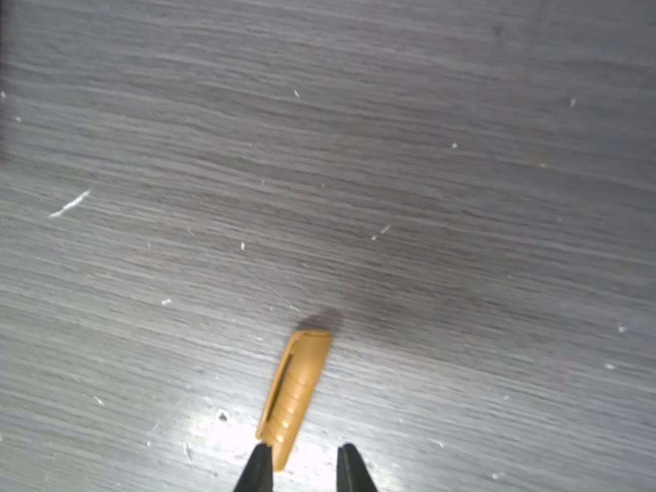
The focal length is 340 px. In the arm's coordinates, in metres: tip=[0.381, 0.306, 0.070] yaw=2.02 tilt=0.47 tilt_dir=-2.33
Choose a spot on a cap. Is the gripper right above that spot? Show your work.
Cap: pixel (296, 388)
Spot straight below the gripper: (324, 386)
Offset right in the image ~ -0.011 m
Offset up in the image ~ 0.000 m
Image right, in the arm's axes = (cos(yaw), sin(yaw)) = (cos(2.02), sin(2.02)) = (-0.434, 0.901)
Image up, in the arm's axes = (-sin(yaw), cos(yaw)) = (-0.901, -0.434)
Move = offset right * image right + offset up * image up = -0.011 * (-0.434, 0.901) + 0.000 * (-0.901, -0.434) = (0.005, -0.010) m
New position = tip + move = (0.381, 0.306) + (0.005, -0.010) = (0.386, 0.296) m
Distance to move = sqrt(0.005**2 + (-0.010)**2) = 0.011 m
Lined up (within 0.02 m)? 0.011 < 0.02, so yes
